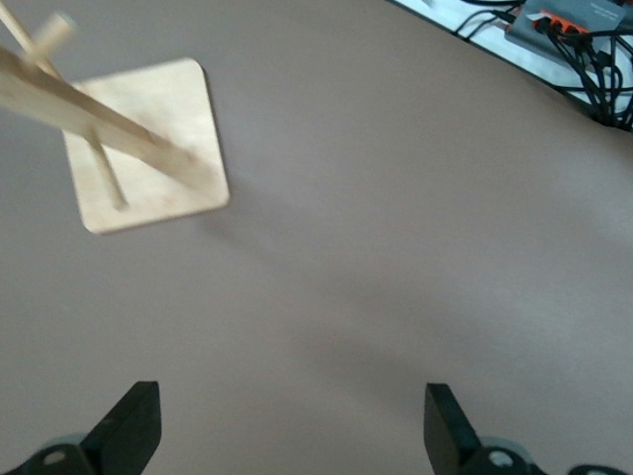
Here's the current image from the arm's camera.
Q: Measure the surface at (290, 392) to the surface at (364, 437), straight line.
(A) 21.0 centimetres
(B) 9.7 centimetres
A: (B)
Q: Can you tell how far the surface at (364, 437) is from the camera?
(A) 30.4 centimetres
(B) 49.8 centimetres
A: (B)
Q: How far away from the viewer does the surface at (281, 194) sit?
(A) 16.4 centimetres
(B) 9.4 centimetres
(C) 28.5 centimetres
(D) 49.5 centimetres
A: (D)
